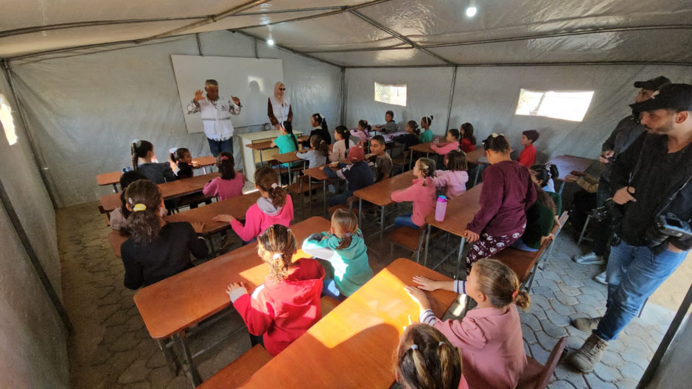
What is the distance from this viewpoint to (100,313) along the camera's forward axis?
243cm

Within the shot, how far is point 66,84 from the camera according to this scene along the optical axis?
14.0 ft

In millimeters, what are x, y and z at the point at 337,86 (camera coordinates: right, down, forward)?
(-266, -3195, 8047)

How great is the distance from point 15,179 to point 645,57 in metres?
7.28

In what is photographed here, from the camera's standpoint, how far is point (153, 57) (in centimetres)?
488

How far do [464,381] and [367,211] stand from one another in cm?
255

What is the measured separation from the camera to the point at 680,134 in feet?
4.59

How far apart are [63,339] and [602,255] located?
5220mm

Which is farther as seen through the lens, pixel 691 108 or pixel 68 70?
pixel 68 70

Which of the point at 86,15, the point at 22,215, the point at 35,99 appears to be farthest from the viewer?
the point at 35,99

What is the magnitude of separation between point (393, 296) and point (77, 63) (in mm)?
5869

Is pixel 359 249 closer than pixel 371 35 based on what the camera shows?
Yes

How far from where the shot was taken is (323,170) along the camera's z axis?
12.1 feet

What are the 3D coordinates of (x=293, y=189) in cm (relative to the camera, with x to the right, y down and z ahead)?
(-77, -8, 402)

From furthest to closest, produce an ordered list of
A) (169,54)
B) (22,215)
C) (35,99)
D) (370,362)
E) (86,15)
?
(169,54)
(35,99)
(22,215)
(86,15)
(370,362)

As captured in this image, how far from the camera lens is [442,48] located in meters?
4.70

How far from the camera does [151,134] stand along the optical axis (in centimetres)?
517

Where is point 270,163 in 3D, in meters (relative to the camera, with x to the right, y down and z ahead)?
(-1.27, -0.52, 4.57)

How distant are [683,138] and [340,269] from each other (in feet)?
6.55

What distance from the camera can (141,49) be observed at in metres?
4.73

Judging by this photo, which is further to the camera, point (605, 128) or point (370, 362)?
point (605, 128)

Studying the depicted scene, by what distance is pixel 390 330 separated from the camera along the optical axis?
1271 millimetres

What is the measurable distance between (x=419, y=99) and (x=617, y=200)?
18.1 ft
